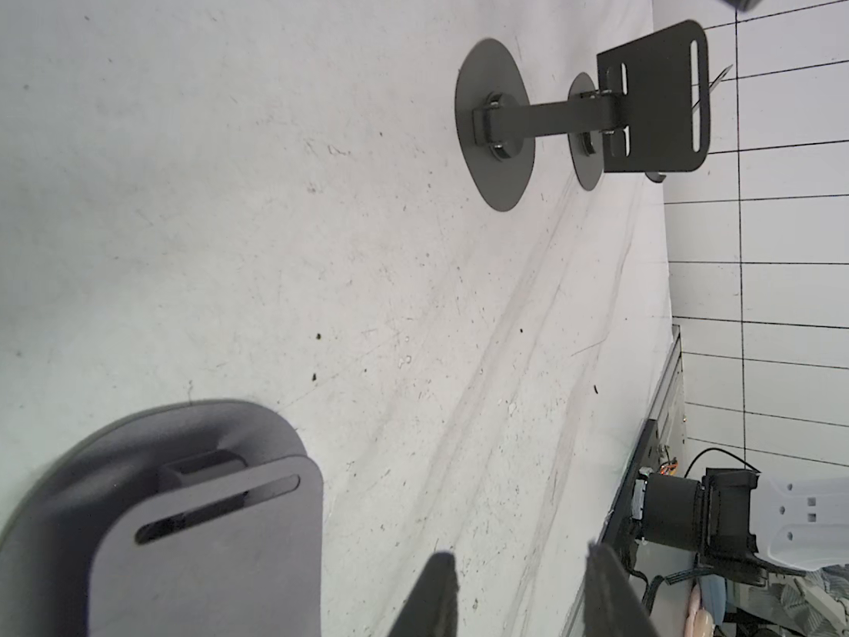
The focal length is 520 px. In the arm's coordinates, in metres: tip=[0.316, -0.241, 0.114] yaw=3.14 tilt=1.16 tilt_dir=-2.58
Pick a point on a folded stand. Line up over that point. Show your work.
Folded stand: at (184, 571)
Going straight down, the gripper lands at: (223, 496)
Offset right in the picture ≈ -0.010 m
Offset up in the picture ≈ -0.014 m
Picture right, in the arm's axes = (cos(yaw), sin(yaw)) = (cos(3.14), sin(3.14)) = (-1.000, 0.002)
Picture up, in the arm's axes = (-sin(yaw), cos(yaw)) = (-0.002, -1.000)
Move = offset right * picture right + offset up * picture up = -0.010 * (-1.000, 0.002) + (-0.014) * (-0.002, -1.000) = (0.010, 0.014) m
New position = tip + move = (0.316, -0.241) + (0.010, 0.014) = (0.326, -0.227) m
Length of the move = sqrt(0.010^2 + 0.014^2) = 0.017 m
Lined up before moving (within 0.02 m)? 0.017 < 0.02, so yes
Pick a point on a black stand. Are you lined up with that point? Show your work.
Black stand: at (544, 119)
Going straight down, the gripper lands at: (223, 496)
Offset right in the picture ≈ 0.154 m
Offset up in the picture ≈ 0.132 m
Picture right, in the arm's axes = (cos(yaw), sin(yaw)) = (cos(3.14), sin(3.14)) = (-1.000, 0.002)
Picture up, in the arm's axes = (-sin(yaw), cos(yaw)) = (-0.002, -1.000)
Move = offset right * picture right + offset up * picture up = 0.154 * (-1.000, 0.002) + 0.132 * (-0.002, -1.000) = (-0.154, -0.132) m
New position = tip + move = (0.316, -0.241) + (-0.154, -0.132) = (0.162, -0.373) m
Length of the move = sqrt((-0.154)^2 + (-0.132)^2) = 0.203 m
Lined up (within 0.02 m)? 0.203 >= 0.02, so no
